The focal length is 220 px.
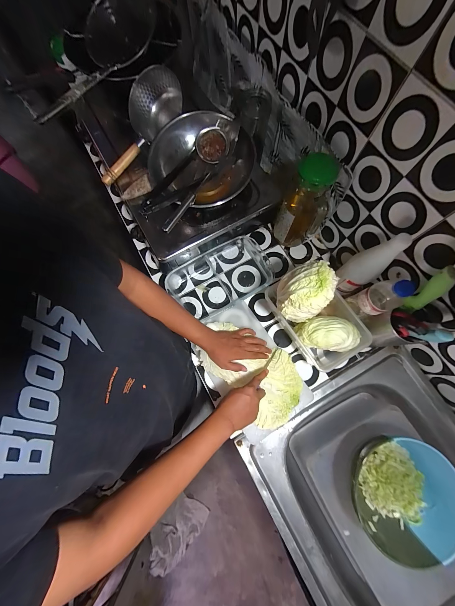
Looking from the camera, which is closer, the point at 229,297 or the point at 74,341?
the point at 74,341

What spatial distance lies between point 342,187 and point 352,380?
0.474 meters

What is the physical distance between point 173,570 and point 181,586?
7.1cm

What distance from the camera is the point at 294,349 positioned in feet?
1.947

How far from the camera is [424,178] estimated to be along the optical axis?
1.181ft

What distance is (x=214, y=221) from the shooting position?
55.7 cm

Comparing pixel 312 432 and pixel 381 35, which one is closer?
pixel 381 35

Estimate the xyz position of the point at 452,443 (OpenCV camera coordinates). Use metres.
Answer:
(0.554, 0.347, 0.536)

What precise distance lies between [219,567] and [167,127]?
183.3 centimetres

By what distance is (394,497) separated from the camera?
43.7cm

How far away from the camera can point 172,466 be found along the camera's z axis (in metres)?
0.354

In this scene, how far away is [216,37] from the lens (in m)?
0.608

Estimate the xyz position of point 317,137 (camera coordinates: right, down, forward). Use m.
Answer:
(0.196, -0.362, 0.476)

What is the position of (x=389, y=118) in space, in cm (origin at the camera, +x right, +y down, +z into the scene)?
(26.8, -30.7, 36.0)

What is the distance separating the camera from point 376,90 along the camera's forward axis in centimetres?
36.3

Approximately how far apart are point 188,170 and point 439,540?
926mm

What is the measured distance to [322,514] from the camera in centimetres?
55.0

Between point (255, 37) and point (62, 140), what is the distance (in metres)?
1.654

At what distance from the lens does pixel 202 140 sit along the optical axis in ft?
1.692

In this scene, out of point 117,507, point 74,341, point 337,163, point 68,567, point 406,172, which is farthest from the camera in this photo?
point 337,163

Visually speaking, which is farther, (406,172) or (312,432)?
(312,432)

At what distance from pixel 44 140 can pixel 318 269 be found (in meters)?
2.105

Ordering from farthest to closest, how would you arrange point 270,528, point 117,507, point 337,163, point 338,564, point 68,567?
point 270,528 → point 338,564 → point 337,163 → point 117,507 → point 68,567
